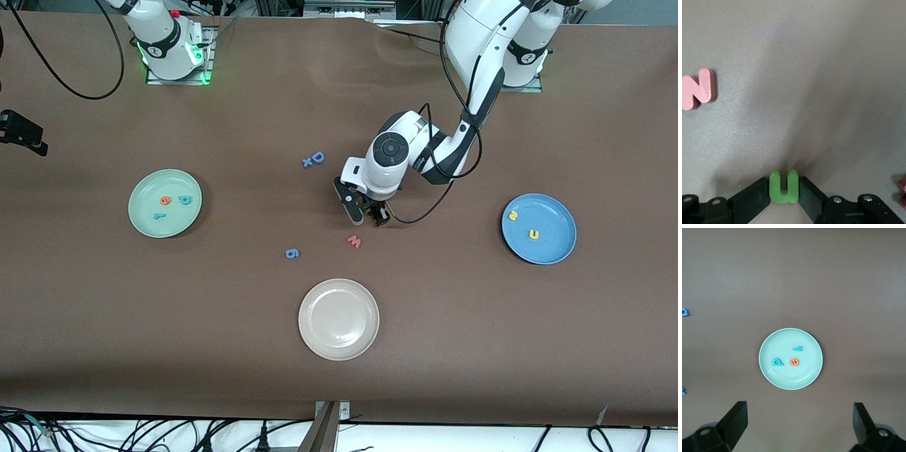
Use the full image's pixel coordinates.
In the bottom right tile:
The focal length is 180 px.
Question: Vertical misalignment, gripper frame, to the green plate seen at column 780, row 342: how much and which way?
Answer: 0.8cm up

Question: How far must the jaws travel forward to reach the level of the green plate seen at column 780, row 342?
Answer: About 41.0cm

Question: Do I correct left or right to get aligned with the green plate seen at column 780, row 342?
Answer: Left

